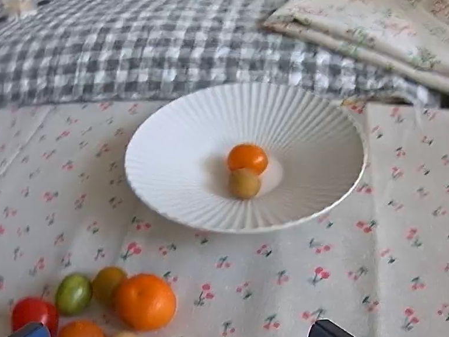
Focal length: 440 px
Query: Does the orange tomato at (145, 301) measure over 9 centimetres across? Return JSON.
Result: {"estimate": false}
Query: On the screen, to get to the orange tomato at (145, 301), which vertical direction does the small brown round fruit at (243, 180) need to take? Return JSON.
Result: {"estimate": "down"}
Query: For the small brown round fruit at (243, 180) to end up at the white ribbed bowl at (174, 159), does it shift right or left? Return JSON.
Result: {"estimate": "left"}
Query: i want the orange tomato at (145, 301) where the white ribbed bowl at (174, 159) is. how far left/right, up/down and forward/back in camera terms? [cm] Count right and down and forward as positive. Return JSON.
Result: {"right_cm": 1.8, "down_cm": -11.3, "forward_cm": 11.8}
